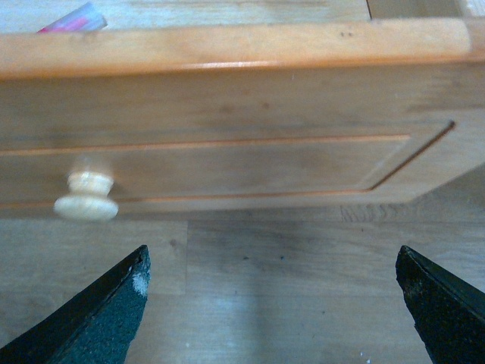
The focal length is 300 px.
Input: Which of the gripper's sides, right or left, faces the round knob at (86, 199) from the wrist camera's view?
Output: left
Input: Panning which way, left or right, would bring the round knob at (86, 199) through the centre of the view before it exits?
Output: left
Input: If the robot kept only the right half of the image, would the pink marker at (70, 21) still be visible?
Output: no
